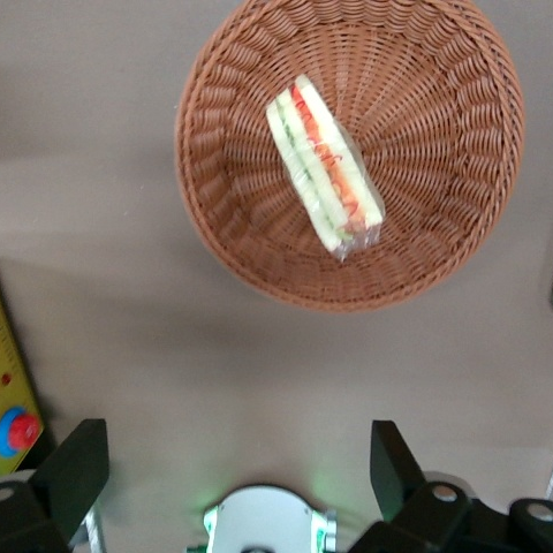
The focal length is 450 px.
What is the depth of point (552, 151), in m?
0.42
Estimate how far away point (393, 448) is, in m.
0.12
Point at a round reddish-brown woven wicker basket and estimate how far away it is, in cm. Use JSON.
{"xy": [415, 75], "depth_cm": 38.5}
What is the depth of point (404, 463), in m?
0.12
